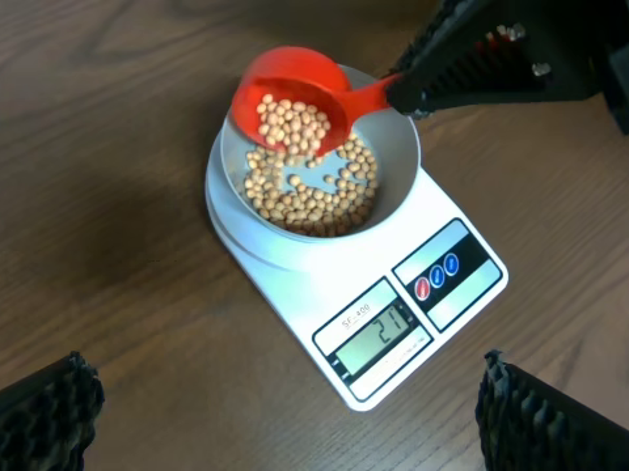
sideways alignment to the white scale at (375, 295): right 2.2 inches
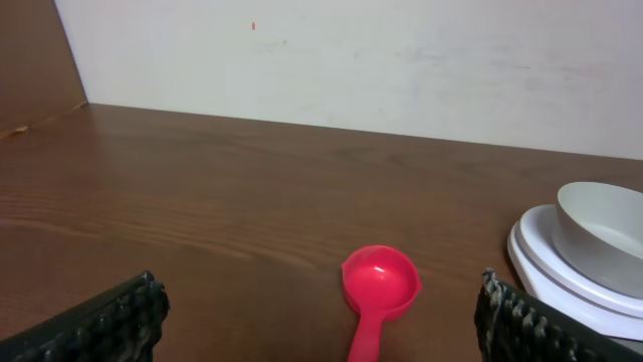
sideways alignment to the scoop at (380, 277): right 2.1 inches
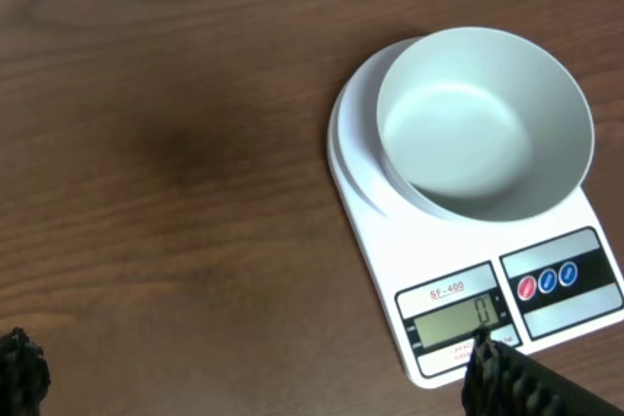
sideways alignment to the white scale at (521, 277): right 6.6 inches
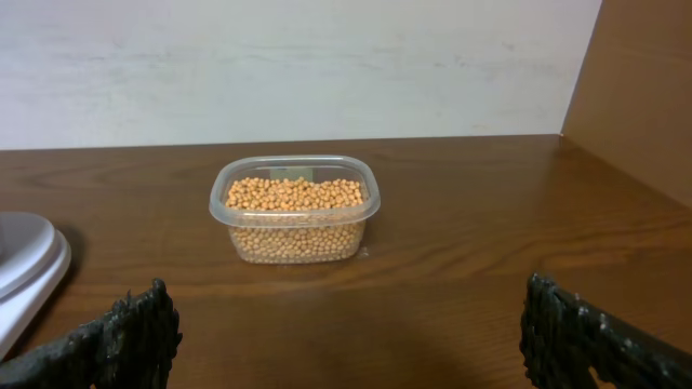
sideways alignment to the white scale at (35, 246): left 10.8 inches
